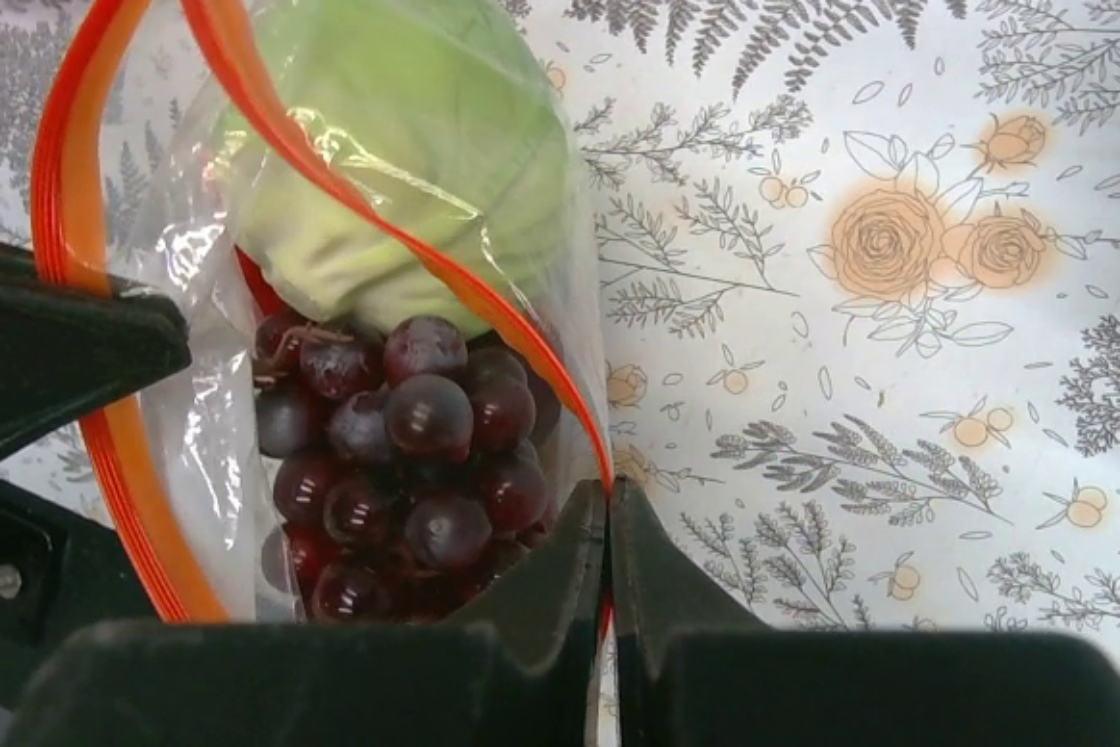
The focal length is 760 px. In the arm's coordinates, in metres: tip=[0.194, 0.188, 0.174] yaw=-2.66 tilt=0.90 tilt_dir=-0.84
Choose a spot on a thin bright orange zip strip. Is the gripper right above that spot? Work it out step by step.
Thin bright orange zip strip: at (70, 230)
Going straight down, the gripper lands at: (733, 446)
Gap right in the picture ≈ -0.092 m
Gap up in the picture ≈ 0.050 m
Picture right, in the arm's axes = (cos(yaw), sin(yaw)) = (cos(-2.66), sin(-2.66)) = (-0.886, -0.463)
Picture up, in the arm's axes = (-sin(yaw), cos(yaw)) = (0.463, -0.886)
Move = gap right · picture right + gap up · picture up = -0.092 · (-0.886, -0.463) + 0.050 · (0.463, -0.886) = (0.105, -0.002) m
Target = tip + move = (0.194, 0.188) + (0.105, -0.002) = (0.299, 0.186) m
Distance to move = √(0.105² + (-0.002)²) = 0.105 m
Lined up (within 0.02 m)? 0.105 ≥ 0.02, so no
